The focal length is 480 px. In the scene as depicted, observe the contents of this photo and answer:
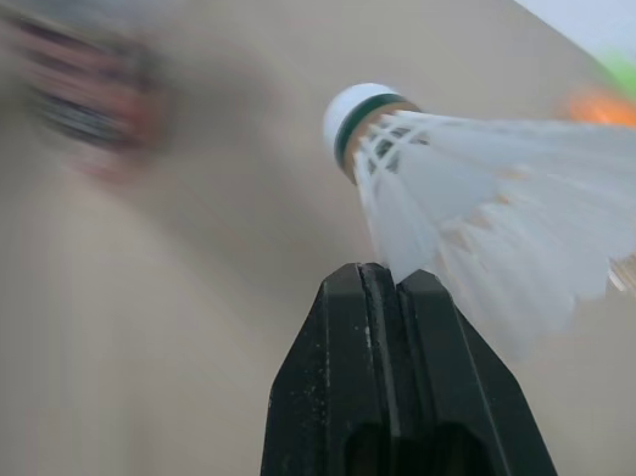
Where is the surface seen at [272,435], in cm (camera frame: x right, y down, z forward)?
(-0.6, 2.4, 5.7)

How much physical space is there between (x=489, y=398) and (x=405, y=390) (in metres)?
0.011

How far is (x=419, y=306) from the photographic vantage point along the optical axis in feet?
0.232

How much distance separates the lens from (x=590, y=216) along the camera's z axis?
10.9cm

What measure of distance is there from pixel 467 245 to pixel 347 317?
2.05 inches

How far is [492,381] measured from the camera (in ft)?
0.205

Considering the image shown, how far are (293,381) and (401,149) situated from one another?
0.067m

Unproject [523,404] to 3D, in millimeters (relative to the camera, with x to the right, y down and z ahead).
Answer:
(27, 22, 60)

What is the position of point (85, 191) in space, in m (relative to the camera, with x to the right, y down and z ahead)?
(-0.140, -0.028, 0.290)

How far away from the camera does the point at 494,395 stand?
0.199 ft

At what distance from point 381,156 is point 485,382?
0.065m

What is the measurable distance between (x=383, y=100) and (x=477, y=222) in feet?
0.140

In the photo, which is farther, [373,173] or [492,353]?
[373,173]

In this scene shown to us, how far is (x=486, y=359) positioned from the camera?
0.065 meters

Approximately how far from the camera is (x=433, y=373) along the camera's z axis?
61 millimetres

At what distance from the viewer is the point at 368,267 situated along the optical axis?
3.31 inches

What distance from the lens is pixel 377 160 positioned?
11.2cm

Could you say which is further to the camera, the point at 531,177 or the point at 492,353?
the point at 531,177

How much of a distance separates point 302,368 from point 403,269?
0.042m

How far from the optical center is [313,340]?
0.069 m
